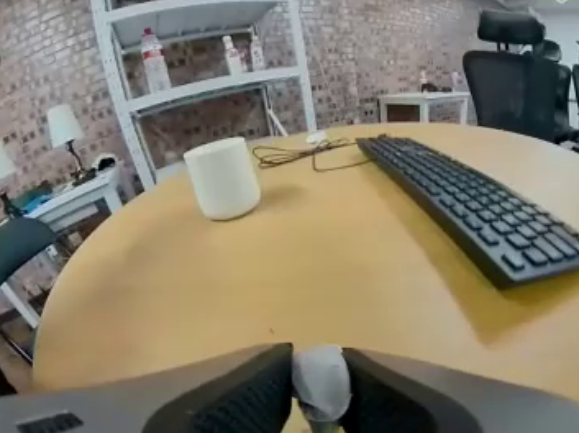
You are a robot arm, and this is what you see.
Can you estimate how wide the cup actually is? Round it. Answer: Something like 0.08m.
